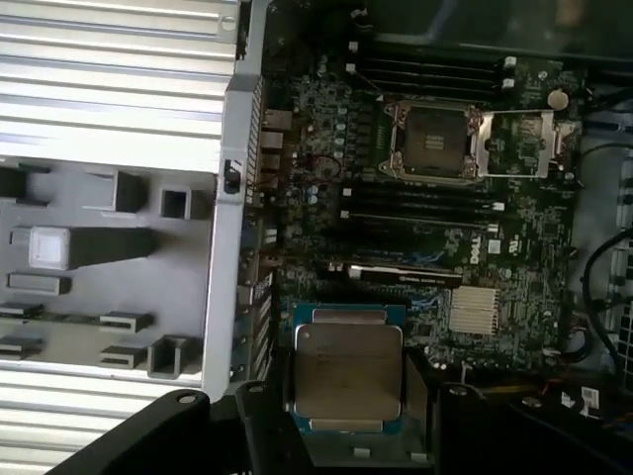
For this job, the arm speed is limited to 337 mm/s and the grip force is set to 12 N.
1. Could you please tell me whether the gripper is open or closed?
The gripper is closed on a square processor chip, with its fingers on either side of it.
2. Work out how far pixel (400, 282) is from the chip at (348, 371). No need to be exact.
Around 17 cm.
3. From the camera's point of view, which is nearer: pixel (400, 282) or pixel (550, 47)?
Pixel (400, 282).
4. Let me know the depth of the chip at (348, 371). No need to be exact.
Around 16 cm.
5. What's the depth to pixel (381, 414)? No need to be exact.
Around 16 cm.
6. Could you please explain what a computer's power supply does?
It converts mains electricity into the lower DC voltages that the computer's parts need.
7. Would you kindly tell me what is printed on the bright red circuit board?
The circuit board is actually dark green rather than red, and it has a DELL logo printed on it.
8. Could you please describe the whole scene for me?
The photo looks down into an open computer case with a dark green motherboard inside. A gripper at the bottom of the view holds a square processor with a metal lid. To the left are the case's grey edge, a grey fixture with raised blocks and some pale ribbed surfaces.
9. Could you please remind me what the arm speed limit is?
337 mm/s
